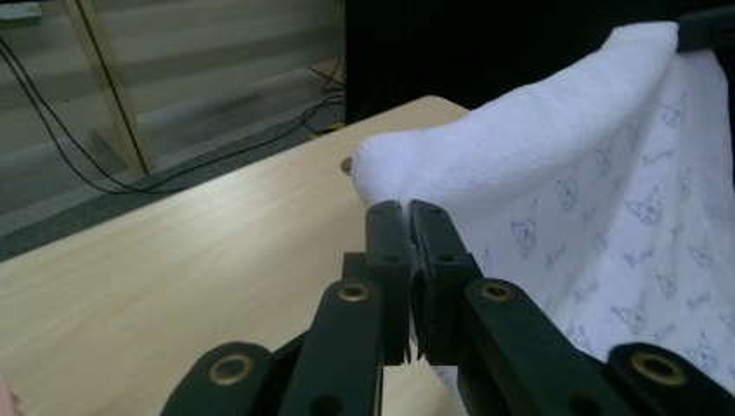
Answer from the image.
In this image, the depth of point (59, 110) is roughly 111 cm.
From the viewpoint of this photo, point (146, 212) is 39 cm away.
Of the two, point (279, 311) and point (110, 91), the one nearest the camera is point (279, 311).
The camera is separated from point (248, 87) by 200 cm.
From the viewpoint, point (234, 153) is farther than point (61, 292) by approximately 127 cm.
